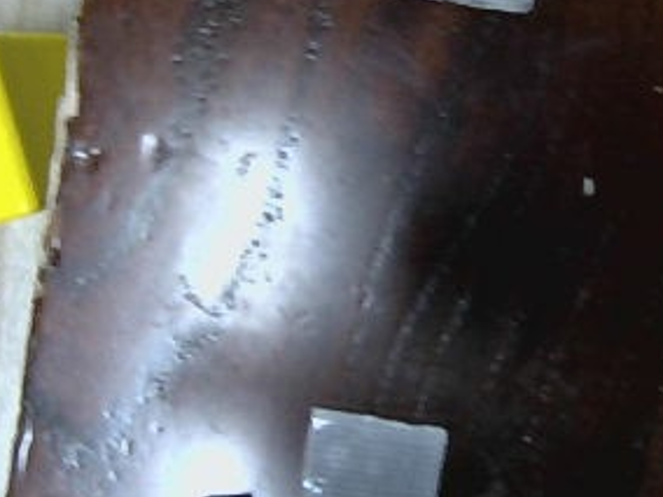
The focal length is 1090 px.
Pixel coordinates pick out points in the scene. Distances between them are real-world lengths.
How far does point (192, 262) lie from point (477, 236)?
0.07 meters

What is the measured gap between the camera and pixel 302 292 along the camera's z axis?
0.863 feet

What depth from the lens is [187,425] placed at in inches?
10.77

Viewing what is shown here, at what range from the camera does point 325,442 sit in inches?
10.55

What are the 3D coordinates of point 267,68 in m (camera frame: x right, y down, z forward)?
(-0.015, -0.041, 0.252)

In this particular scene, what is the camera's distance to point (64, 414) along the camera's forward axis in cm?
27.7

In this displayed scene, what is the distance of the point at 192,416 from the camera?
27.3cm

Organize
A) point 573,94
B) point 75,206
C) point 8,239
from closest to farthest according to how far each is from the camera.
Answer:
point 573,94 → point 75,206 → point 8,239

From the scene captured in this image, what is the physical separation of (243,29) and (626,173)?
0.09 metres

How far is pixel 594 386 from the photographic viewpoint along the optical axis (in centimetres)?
25.6

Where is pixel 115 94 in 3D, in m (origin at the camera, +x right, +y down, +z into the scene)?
(-0.049, -0.035, 0.257)

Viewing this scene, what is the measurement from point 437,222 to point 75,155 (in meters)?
0.09

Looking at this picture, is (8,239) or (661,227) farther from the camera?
(8,239)

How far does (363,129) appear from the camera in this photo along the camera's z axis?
0.830 feet

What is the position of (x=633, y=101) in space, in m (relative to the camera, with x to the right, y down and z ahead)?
(0.069, -0.033, 0.241)

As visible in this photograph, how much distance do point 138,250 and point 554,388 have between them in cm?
10.3

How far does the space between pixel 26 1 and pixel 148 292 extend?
0.12 metres

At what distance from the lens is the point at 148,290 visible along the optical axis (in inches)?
10.55

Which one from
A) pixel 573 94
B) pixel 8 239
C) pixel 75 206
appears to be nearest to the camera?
pixel 573 94

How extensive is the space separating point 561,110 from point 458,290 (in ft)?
0.16

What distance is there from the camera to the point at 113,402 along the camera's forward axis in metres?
0.28

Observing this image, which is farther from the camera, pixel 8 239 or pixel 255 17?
pixel 8 239
